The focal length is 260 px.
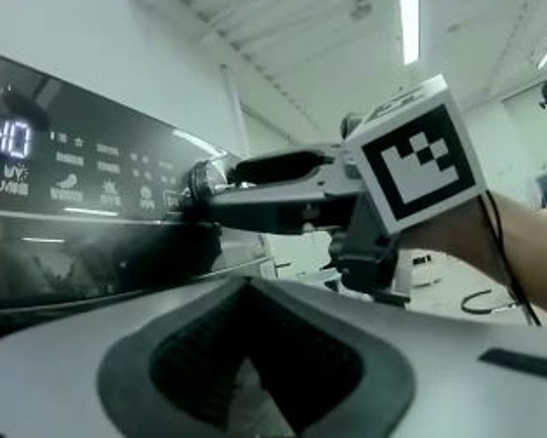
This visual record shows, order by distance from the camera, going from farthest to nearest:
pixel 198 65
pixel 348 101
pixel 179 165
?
pixel 348 101
pixel 198 65
pixel 179 165

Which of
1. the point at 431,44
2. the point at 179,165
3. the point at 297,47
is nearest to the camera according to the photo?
the point at 179,165

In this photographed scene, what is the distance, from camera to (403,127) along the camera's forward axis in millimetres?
124

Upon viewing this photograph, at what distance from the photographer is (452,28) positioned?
8.342 ft

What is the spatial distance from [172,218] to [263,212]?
0.065 metres

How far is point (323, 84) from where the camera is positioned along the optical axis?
3.317m

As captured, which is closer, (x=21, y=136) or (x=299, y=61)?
(x=21, y=136)

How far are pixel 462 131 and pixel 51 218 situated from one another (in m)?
0.212

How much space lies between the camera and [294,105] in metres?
3.644

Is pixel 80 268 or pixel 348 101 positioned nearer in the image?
pixel 80 268

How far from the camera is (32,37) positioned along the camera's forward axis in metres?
0.620

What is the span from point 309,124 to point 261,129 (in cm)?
131.0

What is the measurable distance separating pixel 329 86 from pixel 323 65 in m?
0.533

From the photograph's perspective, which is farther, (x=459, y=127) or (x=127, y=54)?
(x=127, y=54)

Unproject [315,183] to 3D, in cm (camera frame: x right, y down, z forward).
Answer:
(2.8, -2.3, 17.4)

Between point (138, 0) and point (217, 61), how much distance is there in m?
0.993

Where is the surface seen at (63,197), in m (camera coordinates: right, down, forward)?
(-0.108, -0.006, 0.112)

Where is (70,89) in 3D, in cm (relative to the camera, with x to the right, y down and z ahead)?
(-12.6, -7.4, 11.9)

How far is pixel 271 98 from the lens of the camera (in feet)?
9.697

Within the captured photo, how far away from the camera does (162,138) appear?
191 millimetres

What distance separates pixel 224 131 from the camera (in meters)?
1.926

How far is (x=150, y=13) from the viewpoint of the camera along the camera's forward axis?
132.8 centimetres

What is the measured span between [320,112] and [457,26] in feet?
7.974
